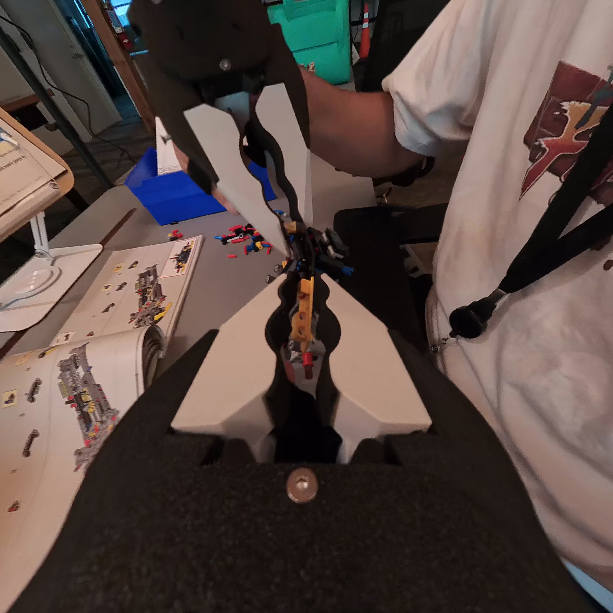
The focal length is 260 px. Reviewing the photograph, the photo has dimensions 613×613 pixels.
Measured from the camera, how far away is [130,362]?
292 mm

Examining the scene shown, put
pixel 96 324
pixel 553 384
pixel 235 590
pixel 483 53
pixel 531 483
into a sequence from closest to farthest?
pixel 235 590, pixel 553 384, pixel 531 483, pixel 483 53, pixel 96 324

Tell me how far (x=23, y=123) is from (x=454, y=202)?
239.1 cm

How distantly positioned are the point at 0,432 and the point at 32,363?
7.7 cm

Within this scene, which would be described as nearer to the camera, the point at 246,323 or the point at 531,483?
the point at 246,323

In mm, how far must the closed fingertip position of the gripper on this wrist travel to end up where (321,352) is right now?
92

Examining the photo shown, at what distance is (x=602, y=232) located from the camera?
0.15 metres

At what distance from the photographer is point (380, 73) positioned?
110.1cm

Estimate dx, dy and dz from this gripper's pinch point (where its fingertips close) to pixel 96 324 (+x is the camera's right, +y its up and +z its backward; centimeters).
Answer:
(-32.3, -4.2, -24.3)

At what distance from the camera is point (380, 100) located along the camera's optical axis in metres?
0.33

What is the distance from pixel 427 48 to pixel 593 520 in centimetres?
46.1

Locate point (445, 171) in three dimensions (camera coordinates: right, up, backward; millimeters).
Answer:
(1017, 987, -1885)

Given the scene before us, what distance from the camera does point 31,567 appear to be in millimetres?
220

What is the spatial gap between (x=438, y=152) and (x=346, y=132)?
131 mm

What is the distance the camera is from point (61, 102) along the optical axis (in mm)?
3760

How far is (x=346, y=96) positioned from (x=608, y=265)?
1.006 ft

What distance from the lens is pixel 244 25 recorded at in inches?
5.85

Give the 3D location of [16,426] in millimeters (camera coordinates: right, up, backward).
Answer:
(-325, -135, -288)

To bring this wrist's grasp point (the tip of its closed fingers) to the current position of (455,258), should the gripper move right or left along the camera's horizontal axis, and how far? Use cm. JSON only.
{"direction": "right", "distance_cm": 16.5}

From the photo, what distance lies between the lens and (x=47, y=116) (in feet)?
11.47

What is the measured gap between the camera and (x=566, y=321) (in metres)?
0.19

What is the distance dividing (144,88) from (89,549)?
508.1cm

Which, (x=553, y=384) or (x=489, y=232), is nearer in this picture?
(x=553, y=384)

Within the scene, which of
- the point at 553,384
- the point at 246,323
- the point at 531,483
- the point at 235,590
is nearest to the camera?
the point at 235,590

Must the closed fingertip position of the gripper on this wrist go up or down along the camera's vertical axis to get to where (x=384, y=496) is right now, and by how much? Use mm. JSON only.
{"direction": "down", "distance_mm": 50}

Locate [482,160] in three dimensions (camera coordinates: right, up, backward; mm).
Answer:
(182, 151, -265)
